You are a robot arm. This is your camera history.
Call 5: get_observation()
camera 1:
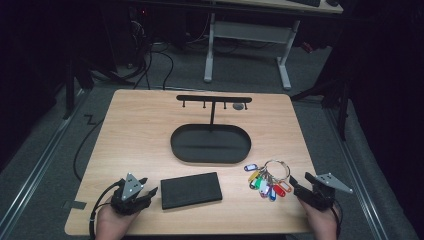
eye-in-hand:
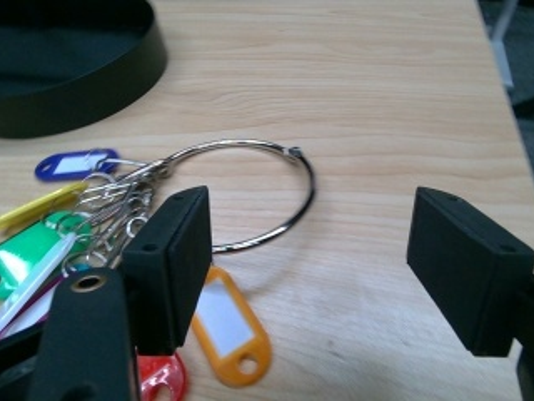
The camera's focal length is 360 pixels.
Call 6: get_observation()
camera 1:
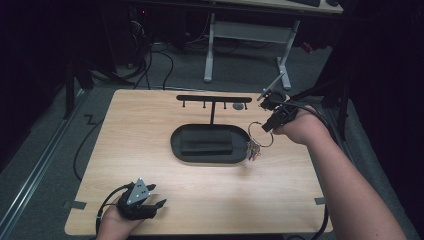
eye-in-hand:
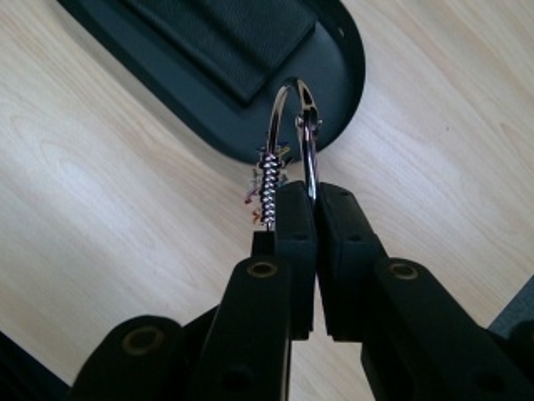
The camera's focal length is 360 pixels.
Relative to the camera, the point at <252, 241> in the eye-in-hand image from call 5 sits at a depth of 0.137 metres.
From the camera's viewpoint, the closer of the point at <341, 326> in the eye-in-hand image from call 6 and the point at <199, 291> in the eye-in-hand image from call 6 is the point at <341, 326> in the eye-in-hand image from call 6.
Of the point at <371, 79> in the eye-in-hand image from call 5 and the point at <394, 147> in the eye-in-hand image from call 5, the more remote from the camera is the point at <371, 79> in the eye-in-hand image from call 5.
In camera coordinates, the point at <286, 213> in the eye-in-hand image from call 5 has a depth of 0.169 metres.
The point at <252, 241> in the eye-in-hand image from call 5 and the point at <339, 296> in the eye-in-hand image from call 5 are 0.040 metres apart.
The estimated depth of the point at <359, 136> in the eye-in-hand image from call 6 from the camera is 0.316 metres.
